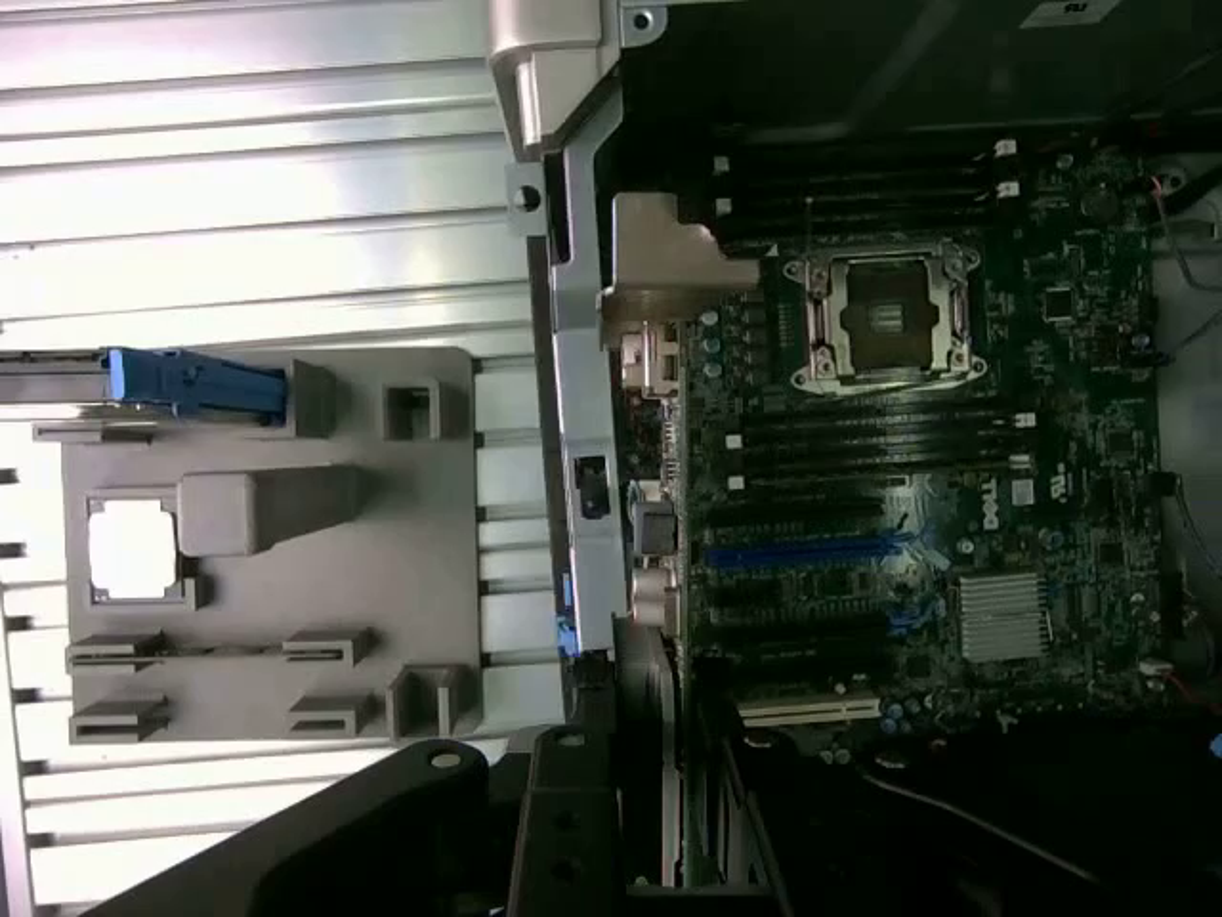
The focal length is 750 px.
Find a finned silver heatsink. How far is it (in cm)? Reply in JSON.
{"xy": [1003, 619], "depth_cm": 38.4}
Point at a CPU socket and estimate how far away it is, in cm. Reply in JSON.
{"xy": [884, 304], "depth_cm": 38.0}
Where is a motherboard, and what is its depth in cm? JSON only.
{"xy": [909, 444], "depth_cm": 38.5}
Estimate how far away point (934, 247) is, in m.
0.38
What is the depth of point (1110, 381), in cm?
38.7
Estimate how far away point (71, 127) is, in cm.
39.6
